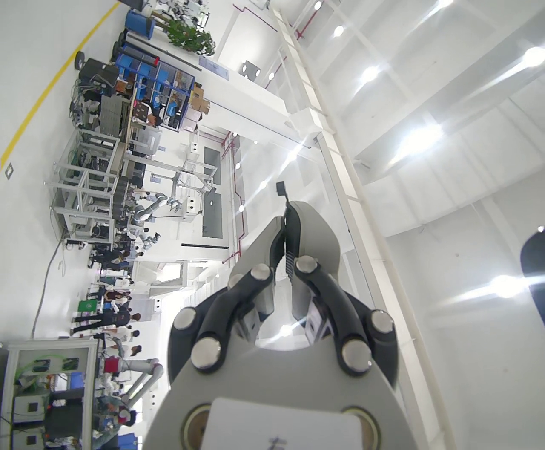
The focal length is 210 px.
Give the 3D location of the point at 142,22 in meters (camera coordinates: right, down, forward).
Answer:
(-2.861, -3.971, 3.826)

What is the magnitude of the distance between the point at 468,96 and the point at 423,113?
1.973 ft

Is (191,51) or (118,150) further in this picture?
(191,51)

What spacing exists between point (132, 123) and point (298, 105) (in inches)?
149.19

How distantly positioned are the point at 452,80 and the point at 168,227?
651.0cm

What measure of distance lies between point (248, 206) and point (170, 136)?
2967 millimetres

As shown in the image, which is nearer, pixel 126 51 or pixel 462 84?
pixel 462 84

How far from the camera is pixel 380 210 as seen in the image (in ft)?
12.166

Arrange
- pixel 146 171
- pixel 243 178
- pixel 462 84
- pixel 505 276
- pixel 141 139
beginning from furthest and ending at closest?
pixel 243 178 > pixel 146 171 > pixel 141 139 > pixel 462 84 > pixel 505 276

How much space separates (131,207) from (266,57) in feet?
19.701

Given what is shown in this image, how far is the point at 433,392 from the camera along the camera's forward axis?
258.4 centimetres

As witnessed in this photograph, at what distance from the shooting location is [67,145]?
2.720 meters

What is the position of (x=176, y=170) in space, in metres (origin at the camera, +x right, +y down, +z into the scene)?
(-2.447, -1.061, 4.743)

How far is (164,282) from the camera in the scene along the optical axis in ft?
17.596

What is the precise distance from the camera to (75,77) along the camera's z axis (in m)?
2.500

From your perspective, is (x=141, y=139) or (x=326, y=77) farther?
(x=326, y=77)

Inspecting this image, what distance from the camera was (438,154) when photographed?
302.6cm

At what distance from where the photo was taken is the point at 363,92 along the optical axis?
419.1 centimetres

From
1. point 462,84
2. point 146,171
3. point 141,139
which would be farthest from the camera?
point 146,171

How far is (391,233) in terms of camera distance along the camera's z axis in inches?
139.77

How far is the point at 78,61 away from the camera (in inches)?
93.19

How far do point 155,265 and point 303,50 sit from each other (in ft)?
23.919

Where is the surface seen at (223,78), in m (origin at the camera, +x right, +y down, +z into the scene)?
(-1.418, -3.436, 5.006)
